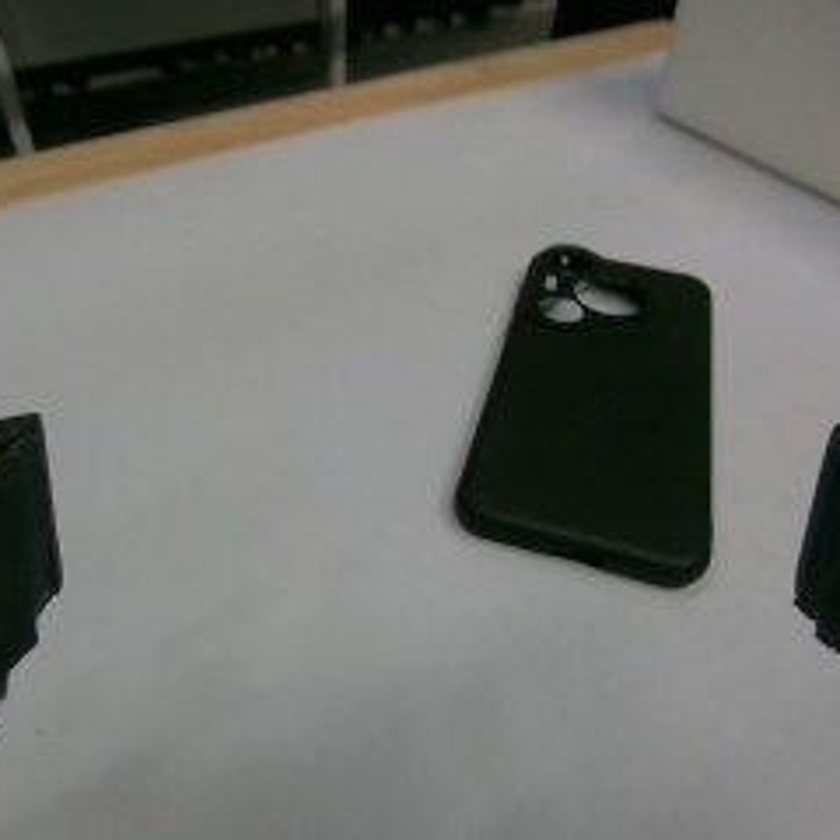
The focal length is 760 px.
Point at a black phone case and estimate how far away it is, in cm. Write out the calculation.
Pixel: (593, 421)
Endpoints: (494, 381), (713, 441)
Size in pixels = √((713 − 494)² + (441 − 381)²) = 227 px
Real size ≈ 7.6 cm
Depth = focal length × real size / size in pixels = 760 × 7.6 / 227 = 25.4 cm
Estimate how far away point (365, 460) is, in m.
0.26
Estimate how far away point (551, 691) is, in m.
0.20
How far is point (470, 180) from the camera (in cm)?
40.6
